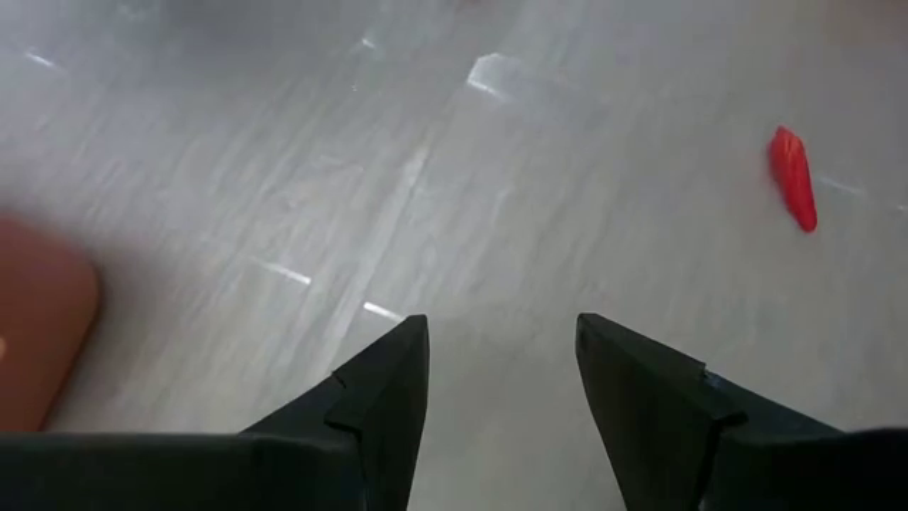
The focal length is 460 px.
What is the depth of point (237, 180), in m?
0.248
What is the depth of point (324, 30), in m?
0.265
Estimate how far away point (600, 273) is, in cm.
24.7
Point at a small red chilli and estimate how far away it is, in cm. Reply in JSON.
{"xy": [786, 146], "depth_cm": 25.0}
